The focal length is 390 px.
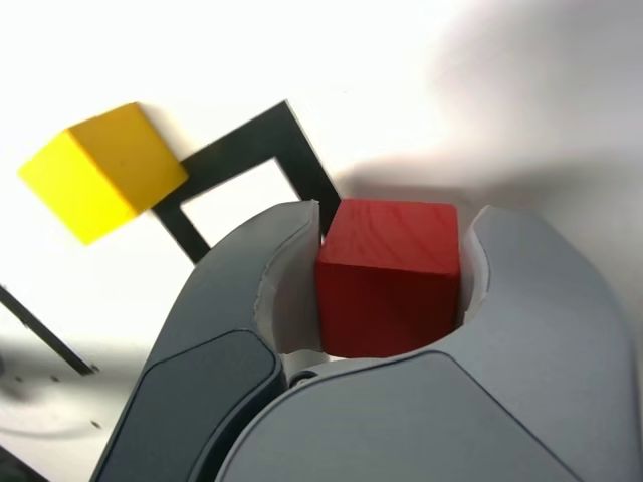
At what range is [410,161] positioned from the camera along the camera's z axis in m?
0.16

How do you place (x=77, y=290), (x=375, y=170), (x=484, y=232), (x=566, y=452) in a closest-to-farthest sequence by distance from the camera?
(x=566, y=452) < (x=484, y=232) < (x=375, y=170) < (x=77, y=290)

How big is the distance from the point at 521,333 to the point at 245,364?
0.05 metres

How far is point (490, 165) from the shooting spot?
14.8 cm

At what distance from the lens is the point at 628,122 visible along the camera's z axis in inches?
5.08

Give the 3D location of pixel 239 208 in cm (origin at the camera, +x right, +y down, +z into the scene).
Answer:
(-3.8, -1.6, 19.0)

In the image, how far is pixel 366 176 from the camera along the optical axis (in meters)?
0.16

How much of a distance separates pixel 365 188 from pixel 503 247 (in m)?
0.09

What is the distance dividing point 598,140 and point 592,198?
0.02 meters

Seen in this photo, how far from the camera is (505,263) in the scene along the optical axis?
8.0 cm

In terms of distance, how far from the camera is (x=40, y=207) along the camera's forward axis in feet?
0.74

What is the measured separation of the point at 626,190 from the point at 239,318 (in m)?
0.15

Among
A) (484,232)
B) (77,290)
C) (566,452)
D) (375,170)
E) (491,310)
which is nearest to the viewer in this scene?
(566,452)

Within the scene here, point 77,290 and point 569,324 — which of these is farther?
point 77,290

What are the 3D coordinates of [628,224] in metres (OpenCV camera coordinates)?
(0.117, -0.007, 0.147)

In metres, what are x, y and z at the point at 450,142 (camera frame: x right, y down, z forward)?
(0.050, -0.038, 0.148)

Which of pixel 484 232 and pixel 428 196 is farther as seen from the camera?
pixel 428 196

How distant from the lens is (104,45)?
0.16 m

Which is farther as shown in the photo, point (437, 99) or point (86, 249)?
point (86, 249)

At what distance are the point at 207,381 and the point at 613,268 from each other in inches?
6.56

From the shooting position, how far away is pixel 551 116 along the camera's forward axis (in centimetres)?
13.4

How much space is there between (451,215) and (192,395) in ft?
0.31

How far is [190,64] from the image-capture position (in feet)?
0.52
